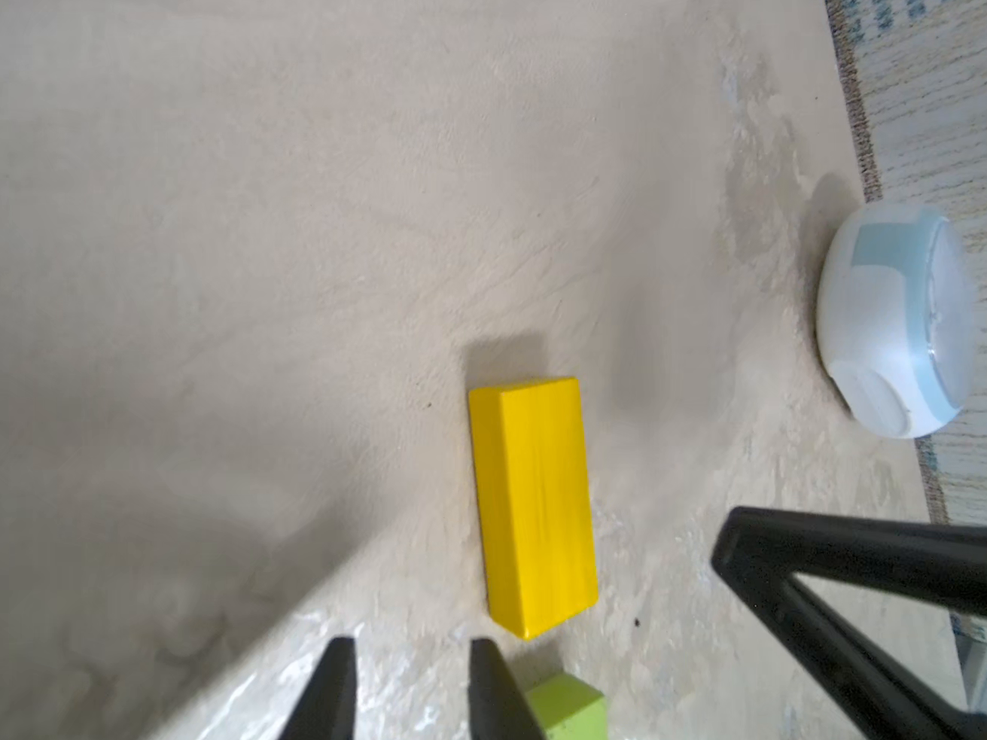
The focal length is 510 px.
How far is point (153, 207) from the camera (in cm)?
9.2
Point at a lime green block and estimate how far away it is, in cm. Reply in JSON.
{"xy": [571, 706], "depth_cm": 13.8}
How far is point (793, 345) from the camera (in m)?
0.23
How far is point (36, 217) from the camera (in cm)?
8.3
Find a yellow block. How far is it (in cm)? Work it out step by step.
Pixel: (530, 461)
Edge pixels: (523, 383), (546, 630)
Size in the image = sqrt((546 - 523)^2 + (630 - 383)^2) = 248 px
Actual size: about 6.0 cm
Distance from the camera = focal length * actual size / size in the image = 510 * 6.0 / 248 = 12.3 cm
